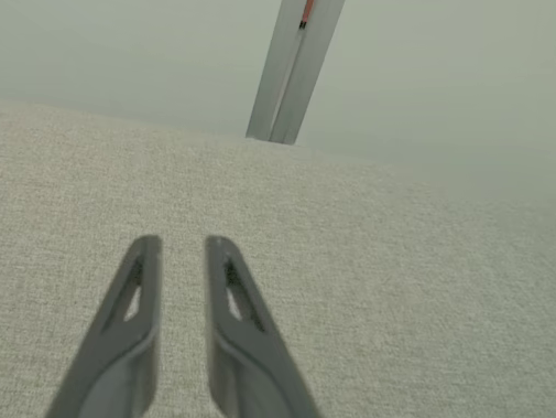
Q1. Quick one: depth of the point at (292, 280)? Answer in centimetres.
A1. 29.6 centimetres

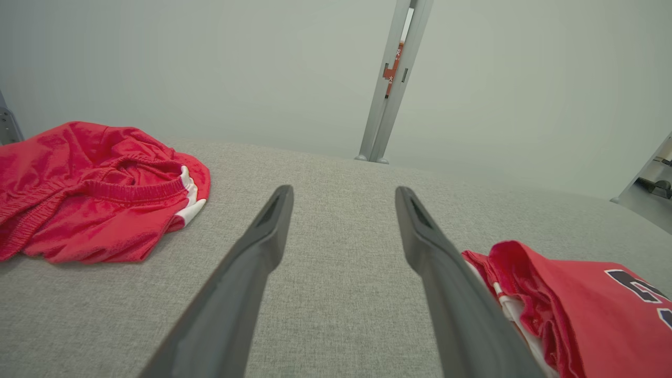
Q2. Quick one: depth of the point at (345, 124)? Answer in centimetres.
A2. 72.2 centimetres

